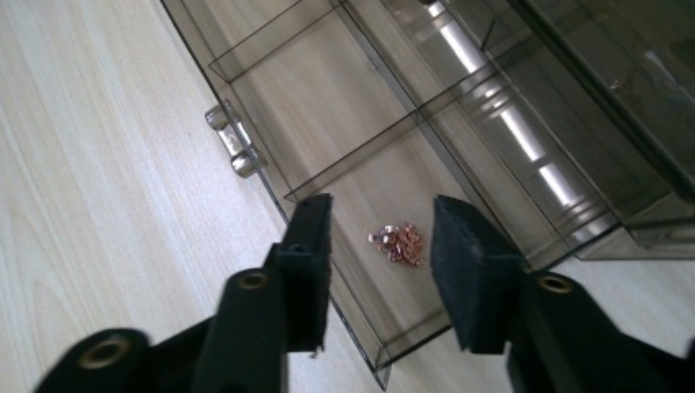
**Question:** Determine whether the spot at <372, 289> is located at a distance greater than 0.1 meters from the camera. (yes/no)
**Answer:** Yes

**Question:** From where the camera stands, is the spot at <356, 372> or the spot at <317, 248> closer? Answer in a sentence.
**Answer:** Pretty sure it's the spot at <317, 248>.

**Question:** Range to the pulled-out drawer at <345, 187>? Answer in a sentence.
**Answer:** It's roughly 0.160 meters from the lens.

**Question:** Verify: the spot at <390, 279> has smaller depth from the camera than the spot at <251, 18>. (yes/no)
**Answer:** Yes

